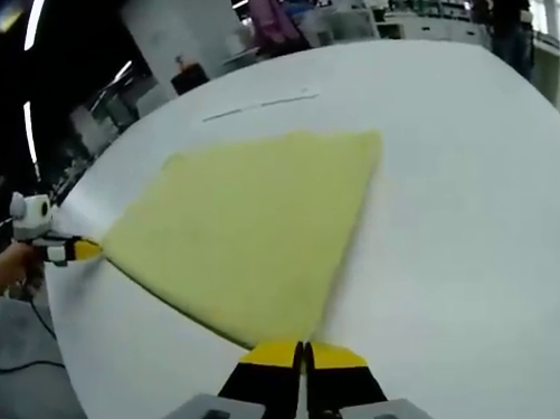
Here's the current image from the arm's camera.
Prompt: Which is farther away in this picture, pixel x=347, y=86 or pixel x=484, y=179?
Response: pixel x=347, y=86

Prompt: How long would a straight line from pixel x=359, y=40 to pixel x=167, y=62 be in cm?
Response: 233 cm

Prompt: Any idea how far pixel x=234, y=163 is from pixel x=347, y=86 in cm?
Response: 25 cm

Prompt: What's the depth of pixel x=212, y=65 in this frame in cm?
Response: 248 cm

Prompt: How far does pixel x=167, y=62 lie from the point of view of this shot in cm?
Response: 241 cm

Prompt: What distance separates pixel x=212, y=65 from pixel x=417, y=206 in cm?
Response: 309 cm

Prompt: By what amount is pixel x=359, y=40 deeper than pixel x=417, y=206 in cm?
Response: 150 cm

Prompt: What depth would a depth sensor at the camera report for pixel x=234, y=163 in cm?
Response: 29 cm

